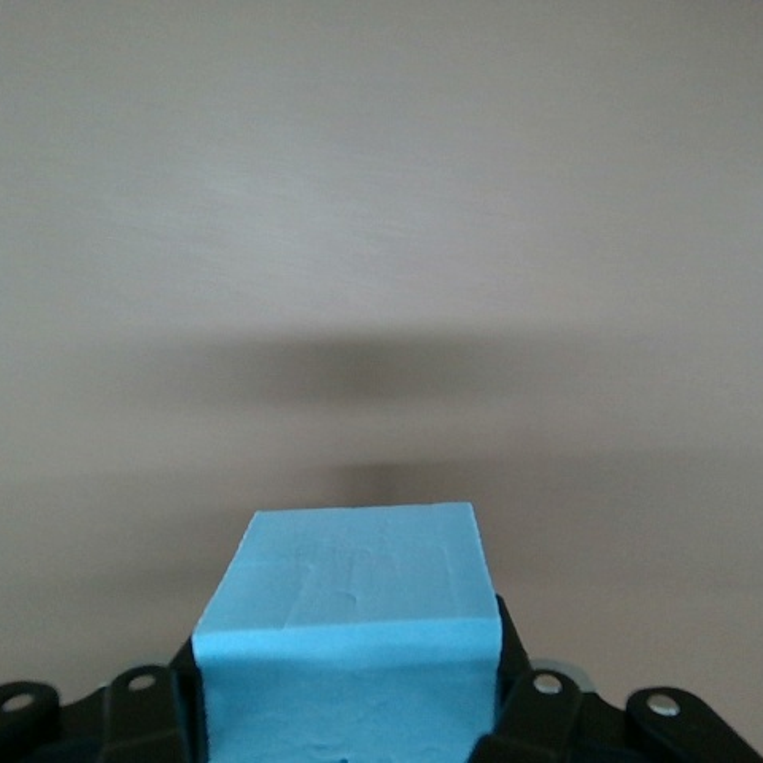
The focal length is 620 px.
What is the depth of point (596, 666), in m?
0.311
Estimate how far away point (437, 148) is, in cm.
26.2
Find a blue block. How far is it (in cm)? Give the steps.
Pixel: (348, 636)
Edge pixels: (194, 633), (499, 633)
Span in the image = 499 - 194 = 305 px
Actual span ~ 6.3 cm
Distance from the camera = focal length * actual span / span in the image = 620 * 6.3 / 305 = 12.8 cm
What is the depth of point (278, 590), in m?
0.140
